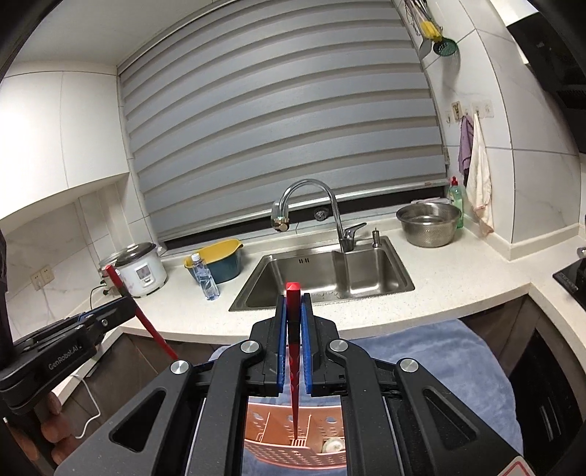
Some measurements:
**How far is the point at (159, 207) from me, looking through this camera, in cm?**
117.5 cm

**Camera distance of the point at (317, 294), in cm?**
100.6 cm

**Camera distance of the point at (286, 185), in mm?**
1030 mm

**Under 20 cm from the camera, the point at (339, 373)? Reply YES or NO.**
YES

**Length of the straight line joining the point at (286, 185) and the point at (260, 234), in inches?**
11.3 in

